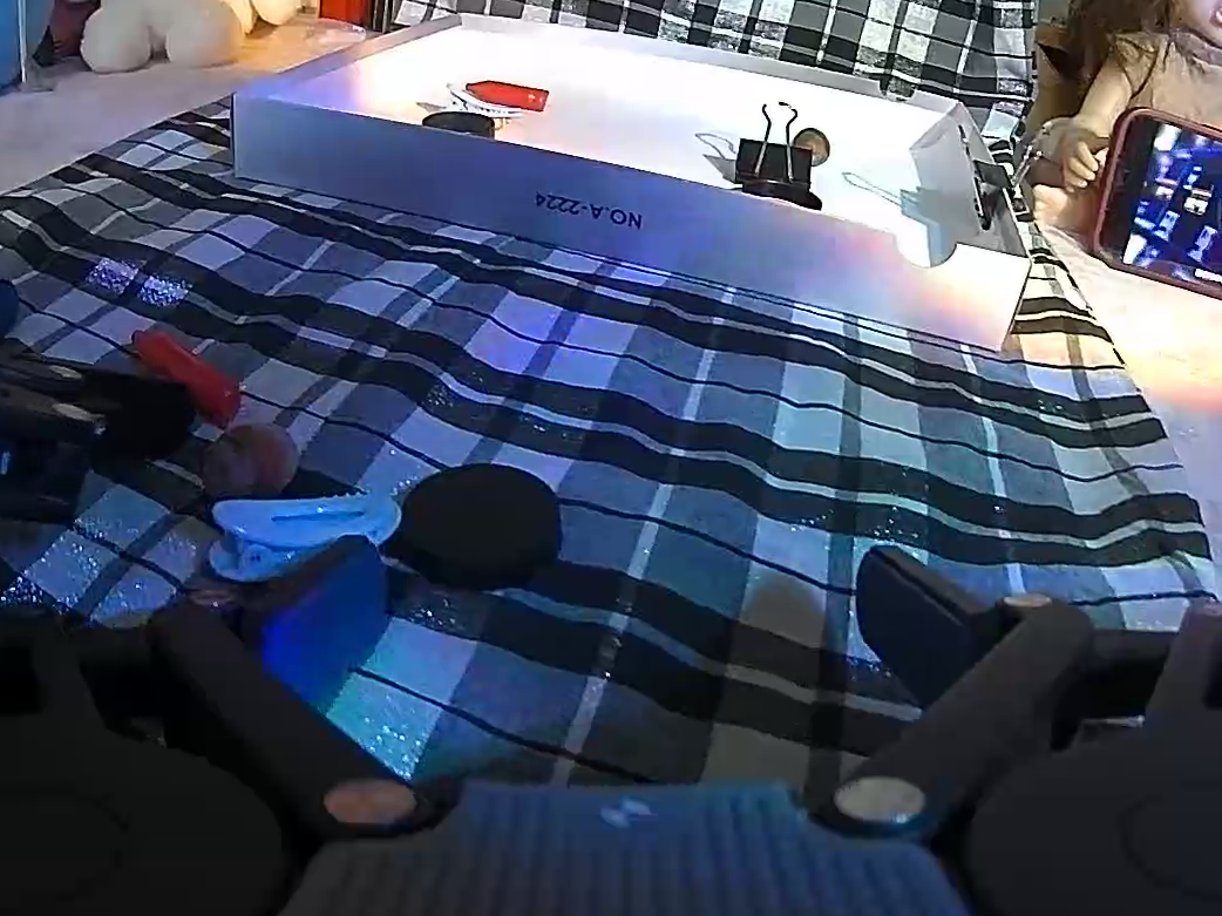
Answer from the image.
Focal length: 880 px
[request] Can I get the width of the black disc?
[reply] 1.3 inches
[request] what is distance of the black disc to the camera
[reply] 6.8 inches
